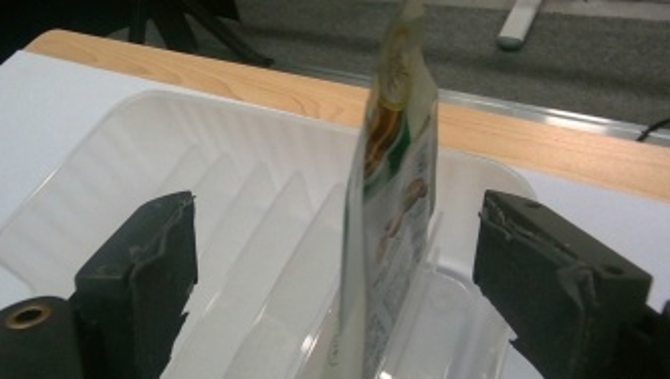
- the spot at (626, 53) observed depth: 126.8cm
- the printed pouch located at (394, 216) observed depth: 15.3cm
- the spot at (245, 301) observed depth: 23.3cm
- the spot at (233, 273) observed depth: 23.6cm
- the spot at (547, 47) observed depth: 132.8cm
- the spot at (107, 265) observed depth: 6.6cm
